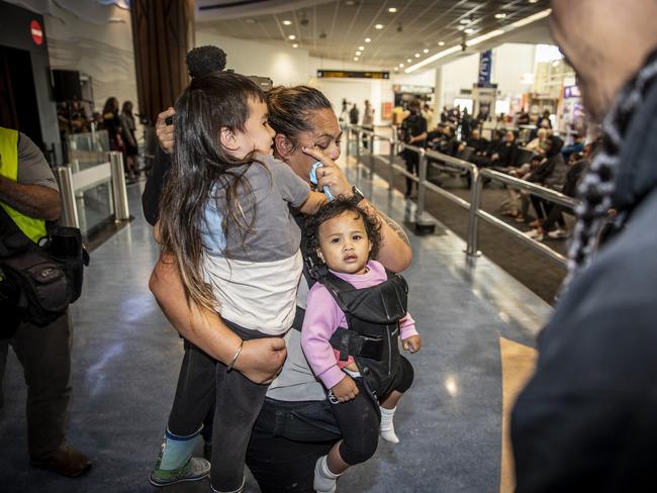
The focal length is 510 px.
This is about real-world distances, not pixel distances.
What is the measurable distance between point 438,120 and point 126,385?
2850 cm

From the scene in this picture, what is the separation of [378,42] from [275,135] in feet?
76.2

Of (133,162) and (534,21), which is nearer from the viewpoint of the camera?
(133,162)

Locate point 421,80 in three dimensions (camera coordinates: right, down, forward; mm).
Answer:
(7462, -13270, 41031)

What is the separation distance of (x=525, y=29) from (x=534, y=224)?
13.0 meters

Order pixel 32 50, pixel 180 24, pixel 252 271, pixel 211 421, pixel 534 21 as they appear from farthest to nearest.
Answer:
1. pixel 534 21
2. pixel 180 24
3. pixel 32 50
4. pixel 211 421
5. pixel 252 271

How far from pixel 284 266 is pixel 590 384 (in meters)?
0.95

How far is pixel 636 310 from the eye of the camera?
357 millimetres

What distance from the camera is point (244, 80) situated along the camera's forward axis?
1314 mm

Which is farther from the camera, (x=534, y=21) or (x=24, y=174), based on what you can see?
(x=534, y=21)

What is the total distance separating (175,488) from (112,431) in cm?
58

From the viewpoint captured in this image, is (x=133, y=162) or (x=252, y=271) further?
(x=133, y=162)

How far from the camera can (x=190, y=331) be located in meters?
1.25

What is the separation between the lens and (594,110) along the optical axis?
0.55 m

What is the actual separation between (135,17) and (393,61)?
2482 cm

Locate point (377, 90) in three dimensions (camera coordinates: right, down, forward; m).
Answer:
(3.49, -11.12, 36.59)

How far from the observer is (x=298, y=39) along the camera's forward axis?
22391mm

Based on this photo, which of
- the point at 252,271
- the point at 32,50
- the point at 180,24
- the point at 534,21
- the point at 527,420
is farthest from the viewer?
the point at 534,21

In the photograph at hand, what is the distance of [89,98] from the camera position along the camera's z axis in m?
11.4

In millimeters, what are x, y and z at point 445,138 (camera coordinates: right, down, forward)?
(3081, -2841, 13570)

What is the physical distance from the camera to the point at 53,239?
2.12 m

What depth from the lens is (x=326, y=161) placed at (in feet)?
4.80

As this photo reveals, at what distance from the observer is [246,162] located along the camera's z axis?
49.3 inches
